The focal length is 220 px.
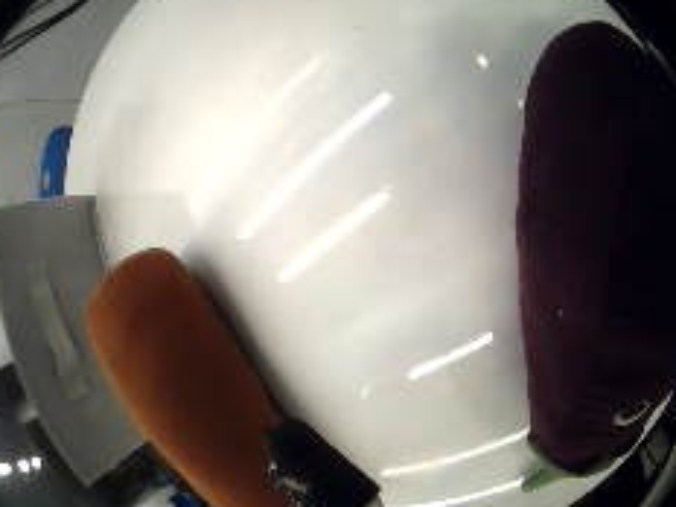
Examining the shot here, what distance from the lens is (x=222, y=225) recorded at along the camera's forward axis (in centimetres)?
11.4

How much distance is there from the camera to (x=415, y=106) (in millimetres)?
77

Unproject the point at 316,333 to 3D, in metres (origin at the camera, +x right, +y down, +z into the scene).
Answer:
(-0.011, 0.040, 0.104)

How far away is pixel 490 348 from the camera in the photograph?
0.078m

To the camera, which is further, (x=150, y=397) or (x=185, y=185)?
(x=185, y=185)

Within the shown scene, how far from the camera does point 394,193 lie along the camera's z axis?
85 mm

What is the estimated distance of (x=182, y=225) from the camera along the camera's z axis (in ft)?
0.416

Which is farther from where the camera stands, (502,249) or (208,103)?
(208,103)

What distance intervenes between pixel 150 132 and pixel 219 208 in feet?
0.398

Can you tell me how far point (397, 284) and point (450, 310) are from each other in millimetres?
25

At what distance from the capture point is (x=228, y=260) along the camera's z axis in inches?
4.57

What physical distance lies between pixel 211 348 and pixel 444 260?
109mm

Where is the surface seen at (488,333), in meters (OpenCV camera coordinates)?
(0.064, 0.032, 0.078)

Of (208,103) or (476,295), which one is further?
(208,103)

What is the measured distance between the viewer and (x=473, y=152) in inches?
2.86

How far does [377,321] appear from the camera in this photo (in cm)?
9.3

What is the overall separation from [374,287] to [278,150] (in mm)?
78

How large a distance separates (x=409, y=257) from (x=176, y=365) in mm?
109

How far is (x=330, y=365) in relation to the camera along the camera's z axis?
0.340 ft

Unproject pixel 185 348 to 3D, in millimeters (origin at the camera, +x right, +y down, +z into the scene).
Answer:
(-67, 40, 77)

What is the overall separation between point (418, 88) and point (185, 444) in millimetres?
180
